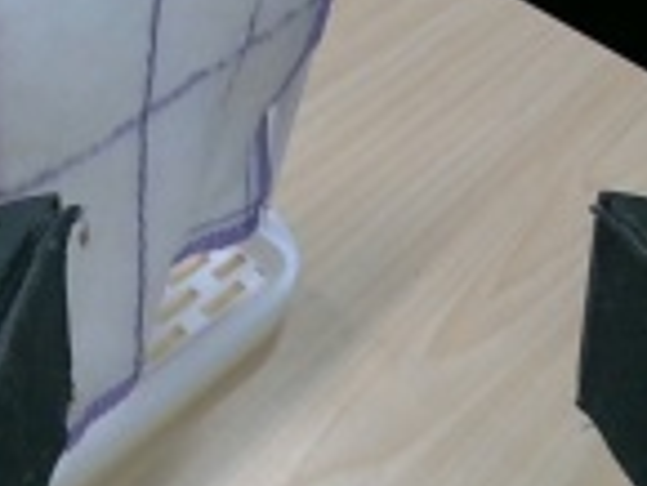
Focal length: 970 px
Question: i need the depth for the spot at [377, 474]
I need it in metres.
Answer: About 0.330 metres.

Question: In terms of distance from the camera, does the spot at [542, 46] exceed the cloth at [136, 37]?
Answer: Yes

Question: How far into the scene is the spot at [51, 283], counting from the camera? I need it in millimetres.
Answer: 94 millimetres, roughly.

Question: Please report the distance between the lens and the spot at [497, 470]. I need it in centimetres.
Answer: About 34.4 centimetres from the camera.

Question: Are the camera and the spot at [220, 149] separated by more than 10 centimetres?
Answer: Yes

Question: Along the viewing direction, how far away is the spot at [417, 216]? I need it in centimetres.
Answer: I'd say 42.4 centimetres.

